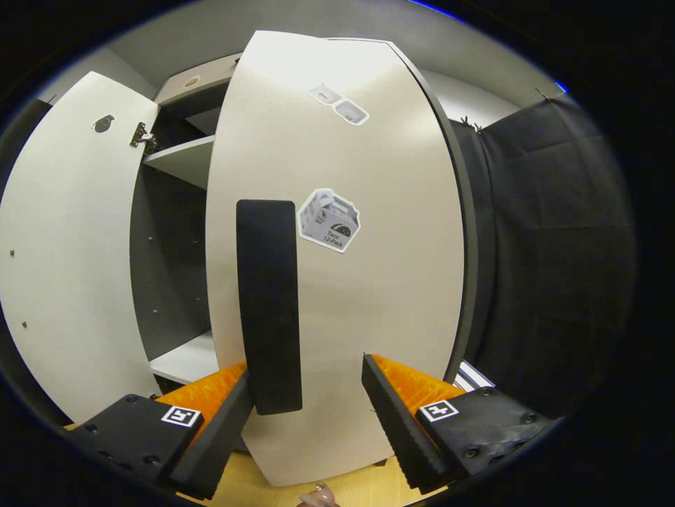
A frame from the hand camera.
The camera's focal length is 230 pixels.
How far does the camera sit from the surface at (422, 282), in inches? about 8.2 inches
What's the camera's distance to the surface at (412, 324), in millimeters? about 207 millimeters
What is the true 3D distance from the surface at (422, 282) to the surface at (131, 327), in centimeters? about 43.5 centimeters
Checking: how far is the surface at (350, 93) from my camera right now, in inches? about 7.8 inches
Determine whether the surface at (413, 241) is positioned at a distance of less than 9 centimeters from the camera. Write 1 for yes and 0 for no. 0
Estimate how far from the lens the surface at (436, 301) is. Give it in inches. about 8.4 inches
